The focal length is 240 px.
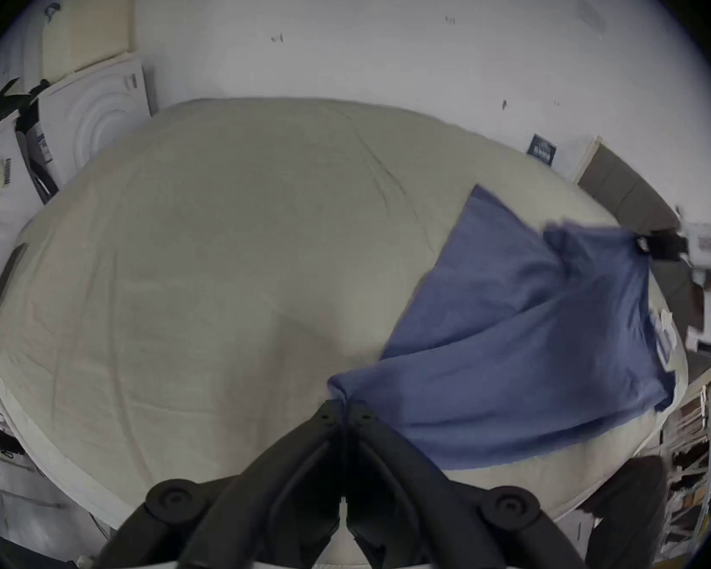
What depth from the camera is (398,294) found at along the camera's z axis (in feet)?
0.720

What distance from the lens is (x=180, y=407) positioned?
0.133 metres

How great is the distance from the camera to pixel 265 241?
0.236 meters

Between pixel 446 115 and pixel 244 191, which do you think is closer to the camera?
pixel 244 191

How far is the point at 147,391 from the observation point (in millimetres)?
132

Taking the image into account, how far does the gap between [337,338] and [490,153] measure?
793mm

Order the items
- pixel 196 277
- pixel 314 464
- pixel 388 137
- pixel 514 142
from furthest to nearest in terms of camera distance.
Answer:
pixel 514 142, pixel 388 137, pixel 196 277, pixel 314 464

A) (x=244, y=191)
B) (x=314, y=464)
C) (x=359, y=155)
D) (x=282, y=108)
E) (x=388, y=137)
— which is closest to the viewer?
(x=314, y=464)

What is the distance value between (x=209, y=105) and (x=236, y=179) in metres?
0.739

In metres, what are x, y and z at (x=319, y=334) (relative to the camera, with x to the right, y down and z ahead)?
(-0.028, 0.039, 0.186)

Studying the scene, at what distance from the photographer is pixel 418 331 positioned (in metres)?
0.199

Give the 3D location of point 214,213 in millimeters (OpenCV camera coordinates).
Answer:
(-167, -87, 252)

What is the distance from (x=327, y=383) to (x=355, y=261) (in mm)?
119

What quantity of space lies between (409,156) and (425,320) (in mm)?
370

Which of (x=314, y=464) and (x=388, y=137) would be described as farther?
(x=388, y=137)

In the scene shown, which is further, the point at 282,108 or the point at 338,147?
the point at 282,108

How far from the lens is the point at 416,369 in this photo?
0.169 metres

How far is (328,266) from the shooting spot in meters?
0.227

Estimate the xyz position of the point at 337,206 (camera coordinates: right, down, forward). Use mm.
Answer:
(-21, -95, 286)

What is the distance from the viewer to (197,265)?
0.207 m

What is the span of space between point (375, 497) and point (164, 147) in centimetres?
65.7

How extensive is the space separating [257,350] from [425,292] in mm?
157

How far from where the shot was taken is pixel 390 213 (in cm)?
29.4
